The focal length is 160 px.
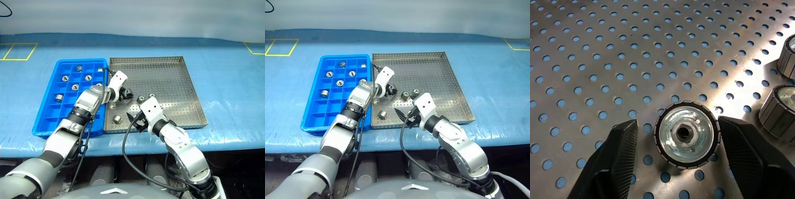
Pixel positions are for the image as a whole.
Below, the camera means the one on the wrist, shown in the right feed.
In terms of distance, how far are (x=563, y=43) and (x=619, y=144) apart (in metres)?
0.135

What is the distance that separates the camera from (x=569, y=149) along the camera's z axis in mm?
111

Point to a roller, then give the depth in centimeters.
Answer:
(685,134), 9.7 centimeters

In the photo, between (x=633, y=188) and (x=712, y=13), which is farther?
(x=712, y=13)

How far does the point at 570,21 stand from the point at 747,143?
0.195 m

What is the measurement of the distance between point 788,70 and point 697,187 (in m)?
0.119

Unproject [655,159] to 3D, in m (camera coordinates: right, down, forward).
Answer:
(-0.005, 0.039, 0.107)

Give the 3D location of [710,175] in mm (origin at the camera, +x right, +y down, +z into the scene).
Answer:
(30, 47, 103)

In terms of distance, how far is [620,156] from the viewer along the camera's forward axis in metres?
0.072

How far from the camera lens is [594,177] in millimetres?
62

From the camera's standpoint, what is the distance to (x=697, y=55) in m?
0.149

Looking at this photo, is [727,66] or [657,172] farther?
[727,66]

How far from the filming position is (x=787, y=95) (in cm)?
10.2

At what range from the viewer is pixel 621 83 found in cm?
13.5

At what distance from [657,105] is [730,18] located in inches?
4.99

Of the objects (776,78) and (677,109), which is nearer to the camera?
(677,109)

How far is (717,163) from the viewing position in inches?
4.17

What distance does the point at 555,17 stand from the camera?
172 mm
